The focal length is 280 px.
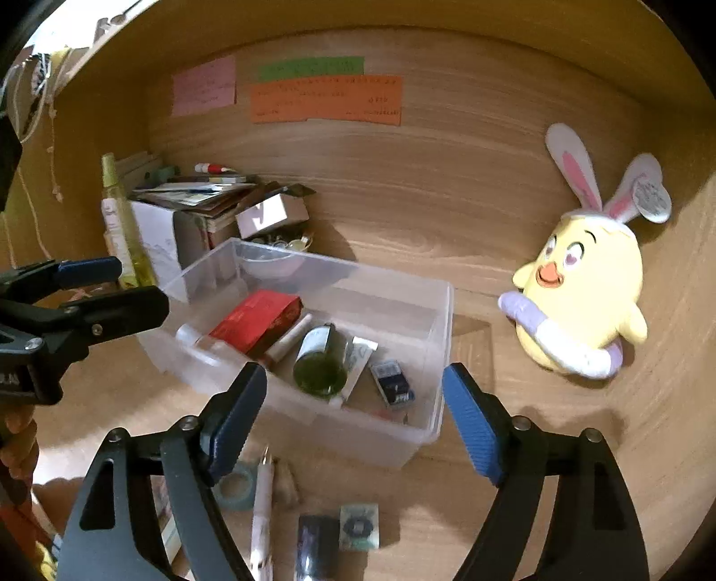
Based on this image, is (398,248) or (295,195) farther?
(398,248)

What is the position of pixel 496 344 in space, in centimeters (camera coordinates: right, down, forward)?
(17.0, 5.6, 29.0)

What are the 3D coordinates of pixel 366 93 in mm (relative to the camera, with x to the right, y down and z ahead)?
(17, -246, 267)

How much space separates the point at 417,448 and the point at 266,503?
0.10 meters

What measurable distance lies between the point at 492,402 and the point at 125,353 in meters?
0.36

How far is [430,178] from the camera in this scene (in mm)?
309

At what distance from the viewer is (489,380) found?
0.817 ft

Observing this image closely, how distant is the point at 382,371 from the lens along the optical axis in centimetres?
24.8

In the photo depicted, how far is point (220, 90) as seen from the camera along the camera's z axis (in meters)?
0.30

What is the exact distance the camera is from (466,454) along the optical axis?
186mm

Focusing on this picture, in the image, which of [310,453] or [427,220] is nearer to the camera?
[310,453]

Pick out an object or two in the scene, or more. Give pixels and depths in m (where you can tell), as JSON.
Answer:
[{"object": "white pen", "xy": [262, 505], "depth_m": 0.134}, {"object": "clear plastic bin", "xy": [440, 313]}, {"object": "dark green bottle", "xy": [319, 361], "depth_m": 0.200}]

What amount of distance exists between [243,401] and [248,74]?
0.41 m

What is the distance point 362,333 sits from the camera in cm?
30.0

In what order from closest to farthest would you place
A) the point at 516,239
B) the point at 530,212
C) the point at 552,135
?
1. the point at 552,135
2. the point at 530,212
3. the point at 516,239

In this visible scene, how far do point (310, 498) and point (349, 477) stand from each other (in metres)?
0.03

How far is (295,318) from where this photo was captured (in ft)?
0.95

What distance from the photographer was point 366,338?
29.5 cm
